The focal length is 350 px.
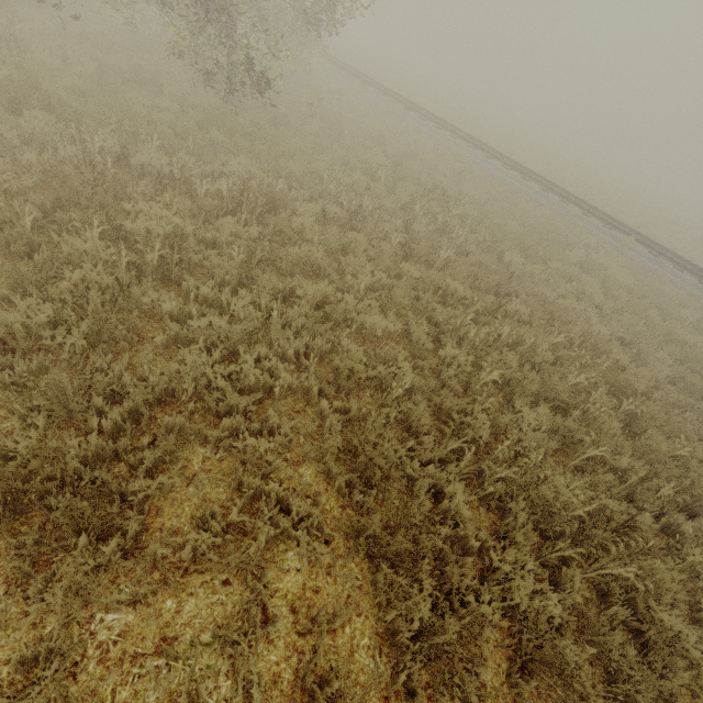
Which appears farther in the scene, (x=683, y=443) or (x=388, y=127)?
(x=388, y=127)

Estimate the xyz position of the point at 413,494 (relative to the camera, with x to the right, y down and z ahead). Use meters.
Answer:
(0.69, 1.60, 3.91)

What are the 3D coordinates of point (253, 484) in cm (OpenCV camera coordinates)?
(-92, 125, 329)

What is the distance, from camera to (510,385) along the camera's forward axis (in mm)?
6199

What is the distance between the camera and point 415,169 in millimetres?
12133

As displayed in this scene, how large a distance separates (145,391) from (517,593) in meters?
4.15

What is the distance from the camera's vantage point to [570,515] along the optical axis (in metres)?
4.38

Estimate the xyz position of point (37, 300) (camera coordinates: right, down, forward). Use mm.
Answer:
(-3297, -537, 3695)

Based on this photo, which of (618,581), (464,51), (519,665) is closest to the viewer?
(519,665)

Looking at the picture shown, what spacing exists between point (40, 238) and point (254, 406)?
372cm

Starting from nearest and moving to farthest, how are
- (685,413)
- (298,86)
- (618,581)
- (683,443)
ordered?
(618,581), (683,443), (685,413), (298,86)

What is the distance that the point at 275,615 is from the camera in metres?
2.92

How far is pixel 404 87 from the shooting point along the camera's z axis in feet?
94.4

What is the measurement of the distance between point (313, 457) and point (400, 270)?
4.85 m

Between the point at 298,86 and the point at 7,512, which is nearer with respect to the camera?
the point at 7,512

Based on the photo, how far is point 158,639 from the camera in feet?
8.79

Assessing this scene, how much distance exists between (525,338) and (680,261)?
14.0 m

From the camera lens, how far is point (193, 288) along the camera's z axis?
5.02 metres

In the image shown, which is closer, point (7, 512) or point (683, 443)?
point (7, 512)

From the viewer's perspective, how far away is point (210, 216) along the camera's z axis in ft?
21.2
